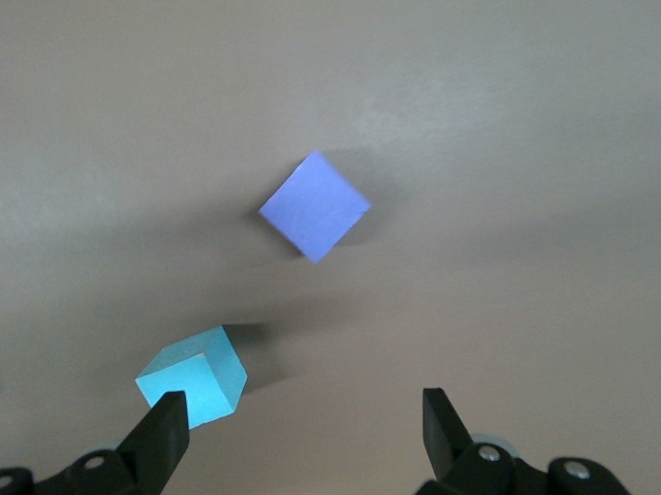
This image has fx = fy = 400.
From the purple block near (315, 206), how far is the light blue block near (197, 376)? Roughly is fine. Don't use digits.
six inches

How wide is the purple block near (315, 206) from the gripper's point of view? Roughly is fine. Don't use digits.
two inches

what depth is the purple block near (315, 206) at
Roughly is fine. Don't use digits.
twelve inches

